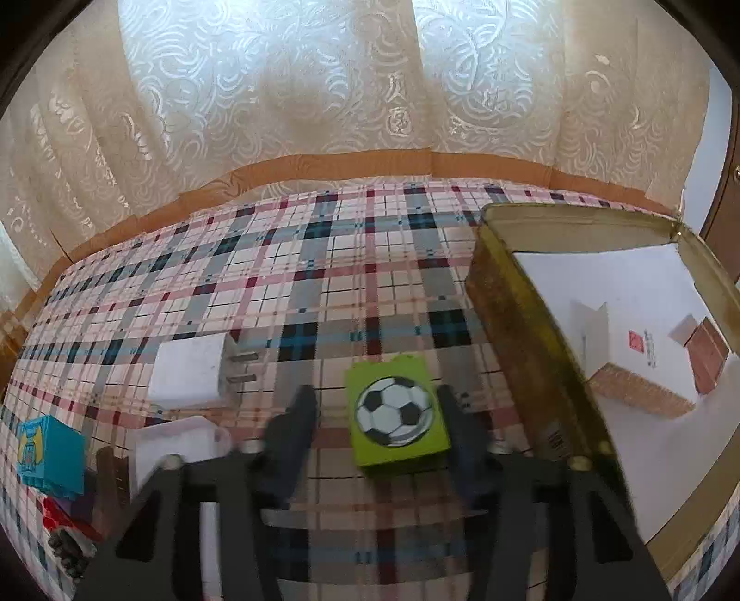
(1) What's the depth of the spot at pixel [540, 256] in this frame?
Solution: 169 millimetres
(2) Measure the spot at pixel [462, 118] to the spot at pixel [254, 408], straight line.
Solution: 295 millimetres
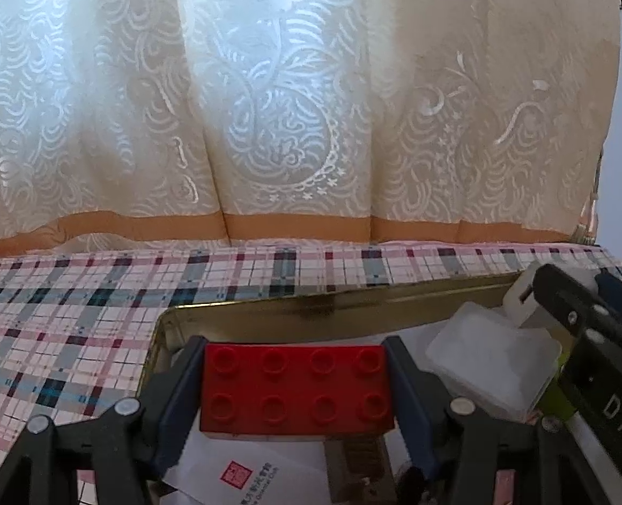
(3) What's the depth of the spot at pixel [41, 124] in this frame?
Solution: 245 millimetres
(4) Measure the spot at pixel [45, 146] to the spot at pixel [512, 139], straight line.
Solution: 494 millimetres
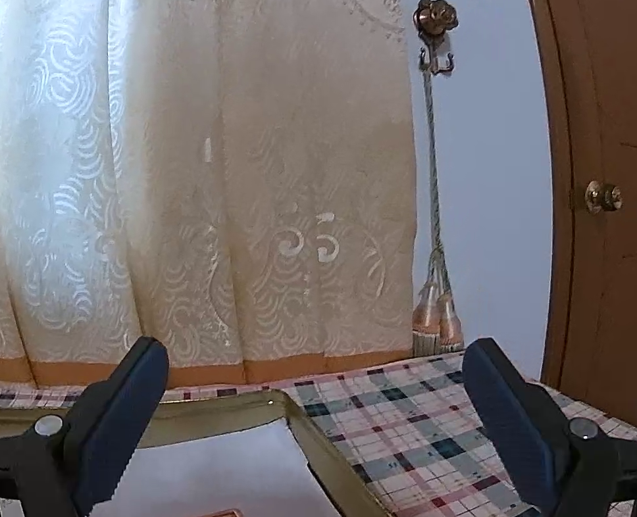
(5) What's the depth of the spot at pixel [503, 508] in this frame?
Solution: 215 millimetres
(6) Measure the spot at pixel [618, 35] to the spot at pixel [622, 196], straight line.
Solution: 394 millimetres
